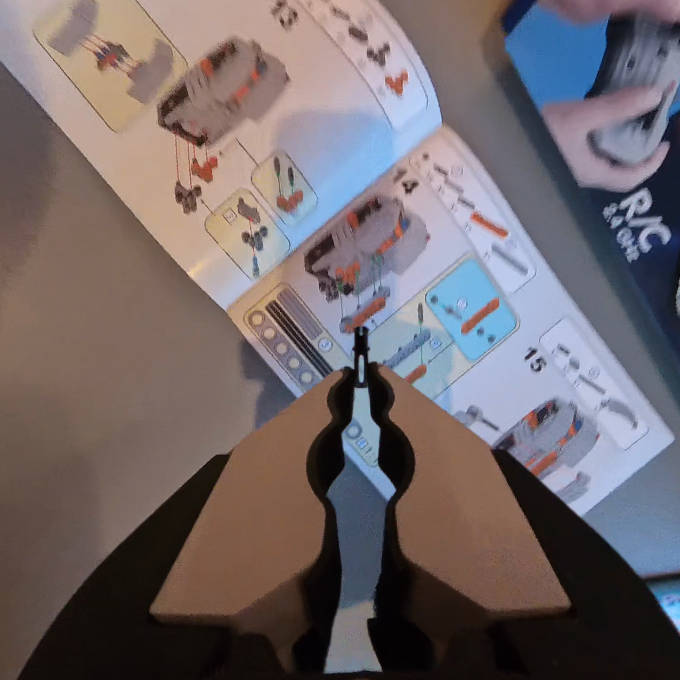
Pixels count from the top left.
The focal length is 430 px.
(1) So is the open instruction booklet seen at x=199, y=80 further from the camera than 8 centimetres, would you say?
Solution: yes
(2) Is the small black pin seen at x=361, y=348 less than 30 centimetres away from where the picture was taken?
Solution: yes
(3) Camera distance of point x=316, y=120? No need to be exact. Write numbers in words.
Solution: nineteen centimetres
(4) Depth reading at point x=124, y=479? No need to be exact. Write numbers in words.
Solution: twenty centimetres
